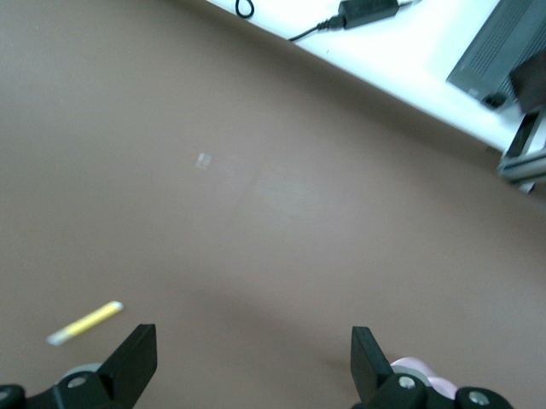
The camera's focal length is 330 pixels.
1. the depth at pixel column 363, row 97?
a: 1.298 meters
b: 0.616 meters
b
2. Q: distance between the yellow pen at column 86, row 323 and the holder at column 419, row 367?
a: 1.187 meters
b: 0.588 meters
b
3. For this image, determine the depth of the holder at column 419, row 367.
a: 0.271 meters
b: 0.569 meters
b
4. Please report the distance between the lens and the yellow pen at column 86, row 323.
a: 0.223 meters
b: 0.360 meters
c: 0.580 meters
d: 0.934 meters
c
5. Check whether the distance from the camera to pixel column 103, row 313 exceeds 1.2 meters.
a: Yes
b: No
b
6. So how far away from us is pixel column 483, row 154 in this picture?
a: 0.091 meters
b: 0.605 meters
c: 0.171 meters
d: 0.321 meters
b
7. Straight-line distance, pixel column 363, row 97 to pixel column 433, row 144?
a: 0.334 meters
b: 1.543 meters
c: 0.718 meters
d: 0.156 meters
d
